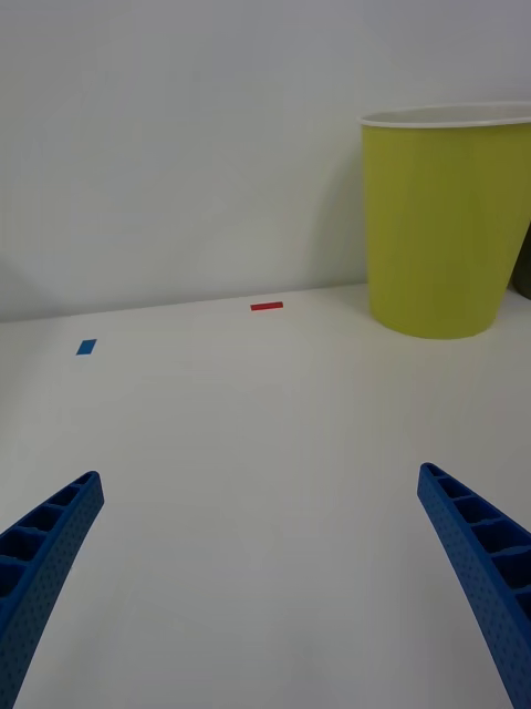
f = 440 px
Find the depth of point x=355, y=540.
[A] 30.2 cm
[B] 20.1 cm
A
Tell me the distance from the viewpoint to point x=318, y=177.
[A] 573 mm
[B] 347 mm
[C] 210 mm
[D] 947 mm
A
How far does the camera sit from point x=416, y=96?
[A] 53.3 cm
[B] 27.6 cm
A
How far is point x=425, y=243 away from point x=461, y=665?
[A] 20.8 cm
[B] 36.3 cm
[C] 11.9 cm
B
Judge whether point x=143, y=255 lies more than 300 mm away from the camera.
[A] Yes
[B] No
A
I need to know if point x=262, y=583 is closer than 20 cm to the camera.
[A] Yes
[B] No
B
